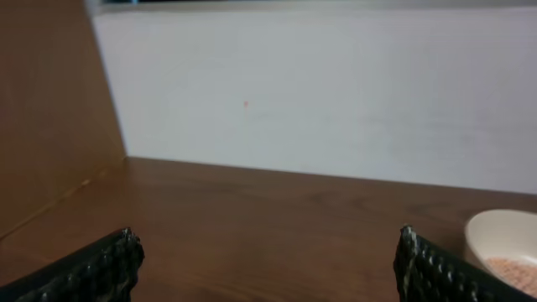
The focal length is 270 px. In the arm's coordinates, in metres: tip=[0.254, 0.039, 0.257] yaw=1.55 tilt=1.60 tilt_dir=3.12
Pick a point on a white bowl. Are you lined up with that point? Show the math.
White bowl: at (500, 231)
Going straight down, the gripper lands: below the image
Error right in the image ≈ 0.316 m
Error up in the image ≈ 0.223 m
Image right, in the arm's axes = (cos(yaw), sin(yaw)) = (cos(1.55), sin(1.55)) = (0.021, 1.000)
Image up, in the arm's axes = (-sin(yaw), cos(yaw)) = (-1.000, 0.021)
Move = error right * image right + error up * image up = 0.316 * (0.021, 1.000) + 0.223 * (-1.000, 0.021) = (-0.216, 0.321) m
Target = tip + move = (0.254, 0.039) + (-0.216, 0.321) = (0.038, 0.360) m
Length of the move = sqrt((-0.216)^2 + 0.321^2) = 0.387 m
Lined up (within 0.02 m)? 0.387 >= 0.02, so no
